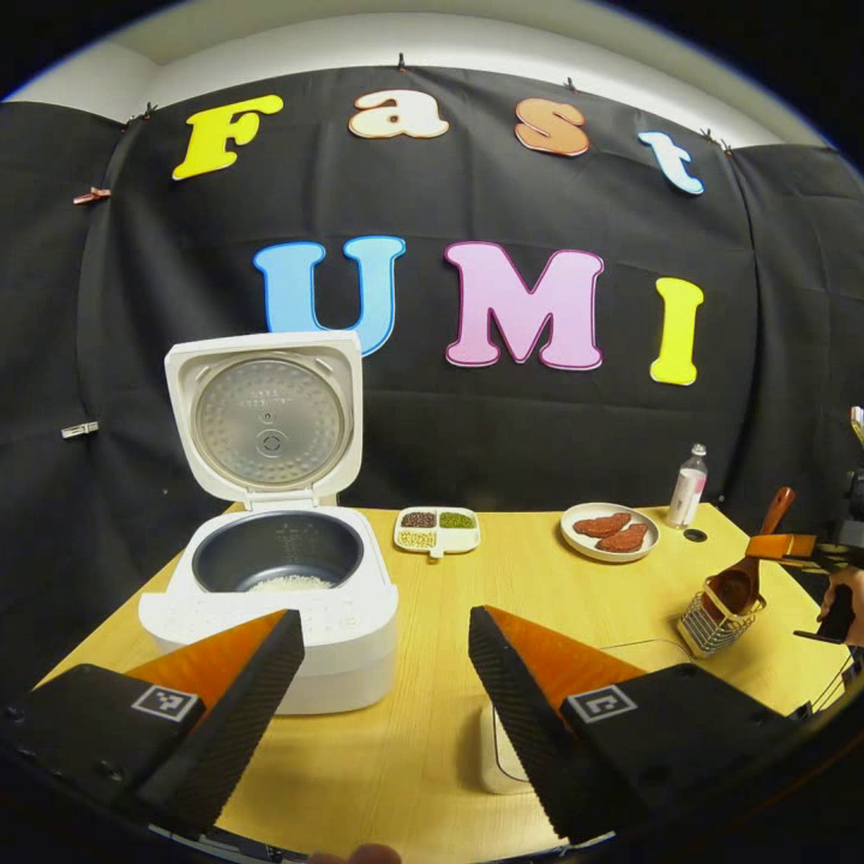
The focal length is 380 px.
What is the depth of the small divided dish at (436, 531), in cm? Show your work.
True size: about 16.3 cm
Edges: (394, 534), (481, 534)
Size in the image = 481 - 394 = 87 px
Distance = focal length * true size / size in the image = 380 * 16.3 / 87 = 71.2 cm
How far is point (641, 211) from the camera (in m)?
0.56
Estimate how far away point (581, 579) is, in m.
0.51
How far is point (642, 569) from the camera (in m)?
0.52
